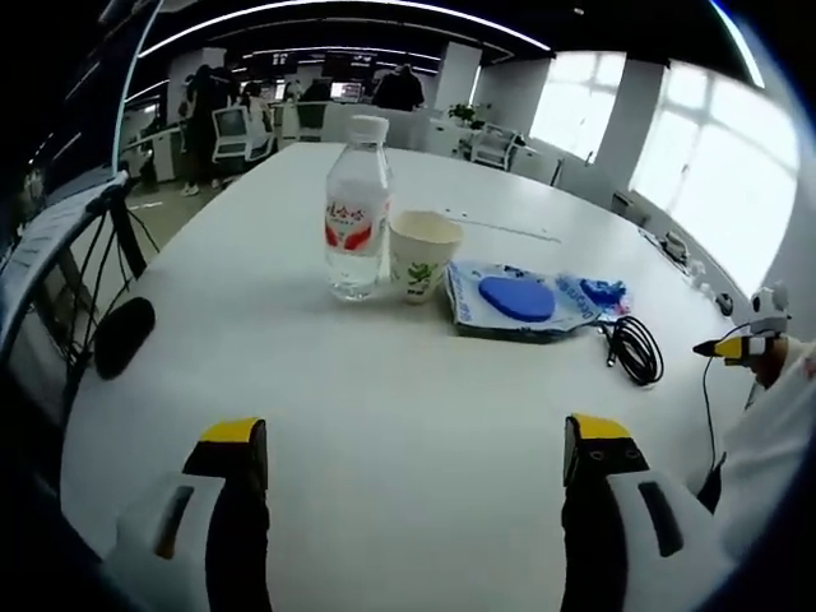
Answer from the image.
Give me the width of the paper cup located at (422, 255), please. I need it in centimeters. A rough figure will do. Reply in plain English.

The physical width of the paper cup located at (422, 255) comes out to 6 cm.

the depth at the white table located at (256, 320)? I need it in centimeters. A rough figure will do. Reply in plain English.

From where the picture was taken, the white table located at (256, 320) is about 23 cm away.

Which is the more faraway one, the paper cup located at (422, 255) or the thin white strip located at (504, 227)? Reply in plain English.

Comparing how far the paper cup located at (422, 255) and the thin white strip located at (504, 227) are from the camera, the farther is the thin white strip.

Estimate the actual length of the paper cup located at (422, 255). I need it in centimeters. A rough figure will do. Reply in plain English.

From one end to the other, the paper cup located at (422, 255) is roughly 9 cm.

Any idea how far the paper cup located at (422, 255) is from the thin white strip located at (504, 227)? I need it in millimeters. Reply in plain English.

The distance of the paper cup located at (422, 255) from the thin white strip located at (504, 227) is about 326 mm.

